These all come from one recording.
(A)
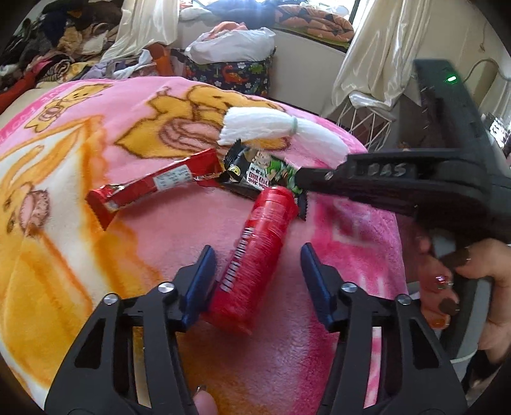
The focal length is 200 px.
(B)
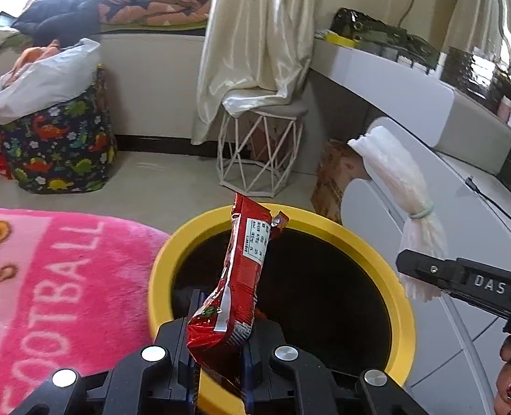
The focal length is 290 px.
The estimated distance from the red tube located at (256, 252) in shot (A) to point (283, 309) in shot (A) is 4 cm.
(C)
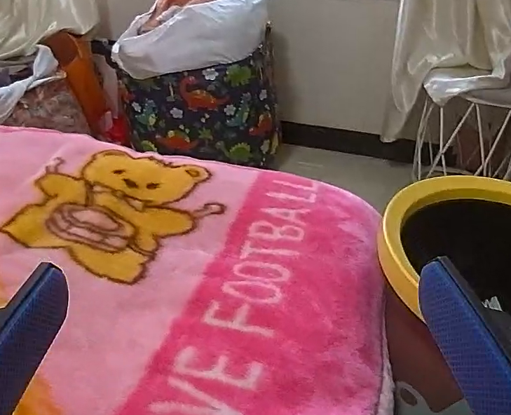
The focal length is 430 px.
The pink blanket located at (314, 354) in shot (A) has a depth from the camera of 8 cm.
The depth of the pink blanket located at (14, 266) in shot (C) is 34 cm.
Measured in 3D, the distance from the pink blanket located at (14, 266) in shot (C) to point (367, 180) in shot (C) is 135 cm.
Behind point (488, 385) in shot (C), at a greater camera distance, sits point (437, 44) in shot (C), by 120 cm.
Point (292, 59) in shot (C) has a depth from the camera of 158 cm.
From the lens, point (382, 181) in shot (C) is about 153 cm away.
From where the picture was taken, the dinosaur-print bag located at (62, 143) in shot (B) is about 90 cm away.
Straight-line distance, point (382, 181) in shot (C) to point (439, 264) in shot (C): 149 cm.
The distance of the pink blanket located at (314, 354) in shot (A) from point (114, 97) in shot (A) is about 40 cm.
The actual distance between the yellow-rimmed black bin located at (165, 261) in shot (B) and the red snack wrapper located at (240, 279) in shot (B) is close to 17 cm.
